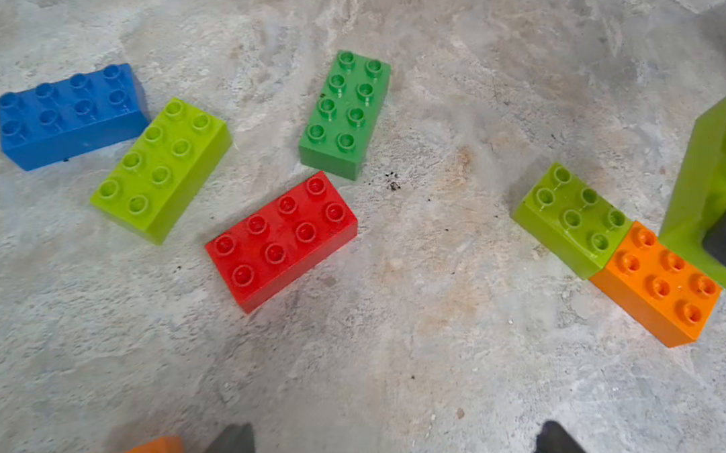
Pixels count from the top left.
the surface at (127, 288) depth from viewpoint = 21.7cm.
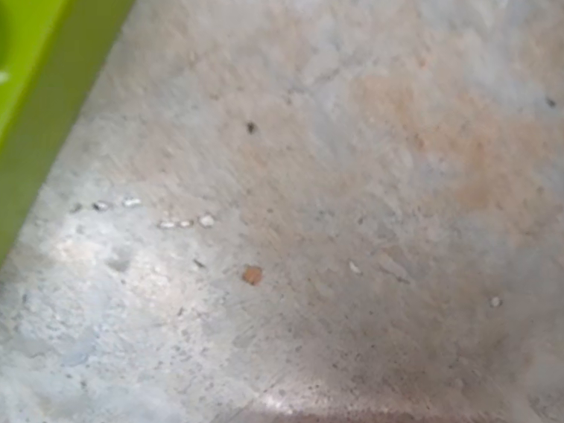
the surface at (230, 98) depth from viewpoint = 9.2cm.
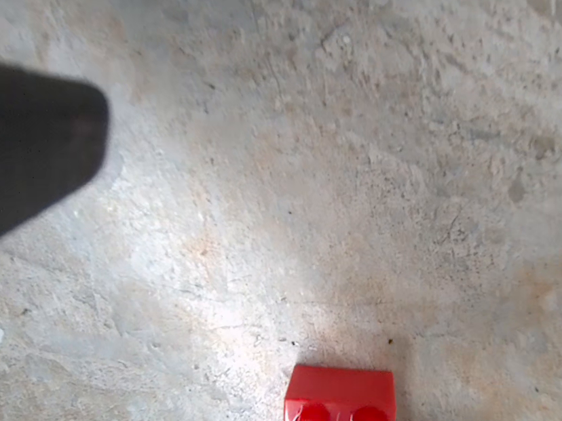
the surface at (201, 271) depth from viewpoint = 14.9cm.
